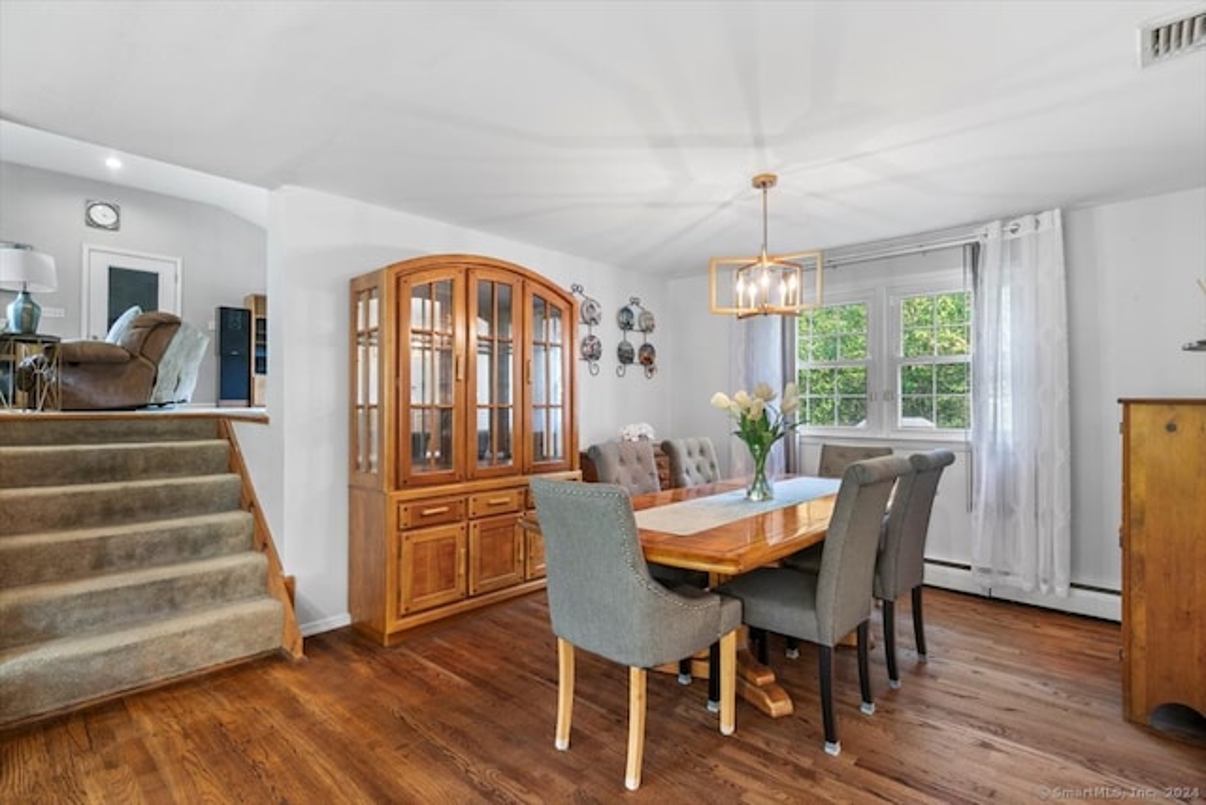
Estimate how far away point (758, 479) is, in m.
2.922
